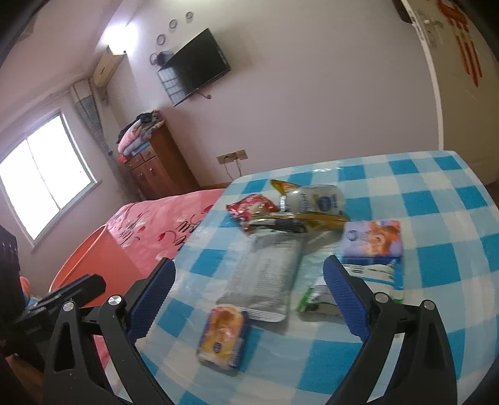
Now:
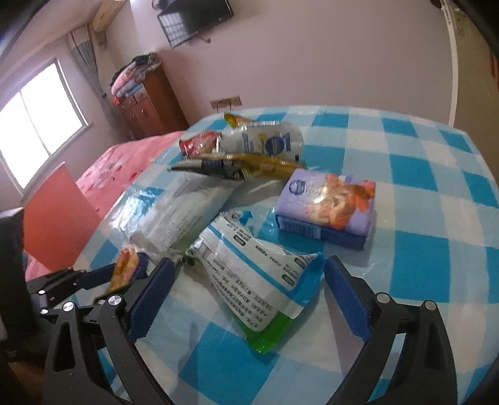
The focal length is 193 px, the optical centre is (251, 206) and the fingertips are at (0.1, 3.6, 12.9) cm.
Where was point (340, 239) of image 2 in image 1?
[385, 262]
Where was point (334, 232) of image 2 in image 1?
[382, 259]
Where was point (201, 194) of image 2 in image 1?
[283, 247]
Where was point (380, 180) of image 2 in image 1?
[399, 217]
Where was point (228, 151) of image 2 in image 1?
[293, 211]
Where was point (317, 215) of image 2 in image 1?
[371, 250]
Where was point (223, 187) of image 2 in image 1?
[296, 239]
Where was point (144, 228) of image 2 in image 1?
[238, 287]
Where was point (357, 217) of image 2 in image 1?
[394, 246]
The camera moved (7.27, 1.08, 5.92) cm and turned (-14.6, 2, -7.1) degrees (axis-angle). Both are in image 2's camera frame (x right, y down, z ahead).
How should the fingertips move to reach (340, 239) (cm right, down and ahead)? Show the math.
In image 1: (385, 262)
Lens distortion: too large to triangulate
Depth ≈ 12.6 cm
Right of the camera ≈ 6.4 cm
Down from the camera ≈ 2.3 cm
From the fingertips = (right, down, depth) - fingertips = (6.4, 2.3, 12.6) - (0.1, 3.6, 12.9) = (6.3, -1.3, -0.3) cm
Between the fingers? no
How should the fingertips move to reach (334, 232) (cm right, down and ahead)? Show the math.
In image 1: (382, 259)
Lens distortion: too large to triangulate
Depth ≈ 12.4 cm
Right of the camera ≈ 5.8 cm
Down from the camera ≈ 1.8 cm
From the fingertips = (right, down, depth) - fingertips = (5.8, 1.8, 12.4) - (0.1, 3.6, 12.9) = (5.7, -1.8, -0.5) cm
Between the fingers? no
